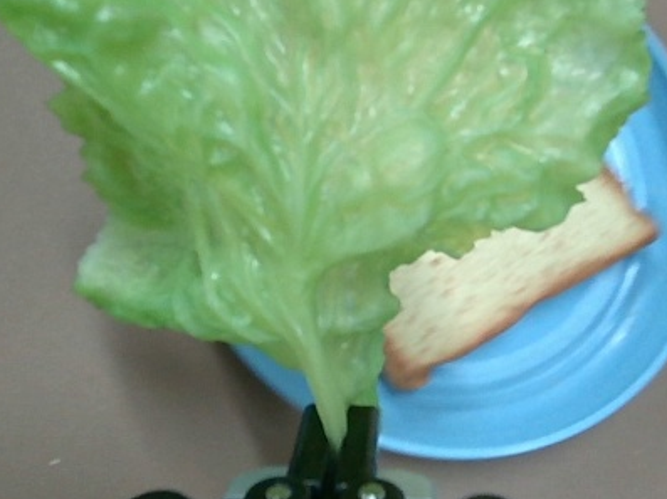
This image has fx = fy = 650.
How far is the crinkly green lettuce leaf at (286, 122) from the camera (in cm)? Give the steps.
True size: about 11.3 cm
Opposite edges: (63, 122), (622, 122)
Apparent size = 622 - 63 = 559 px
Depth = focal length * true size / apparent size = 650 * 11.3 / 559 = 13.1 cm
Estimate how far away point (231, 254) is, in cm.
12.7
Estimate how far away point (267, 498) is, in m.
0.12
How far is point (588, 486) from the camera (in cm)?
23.8
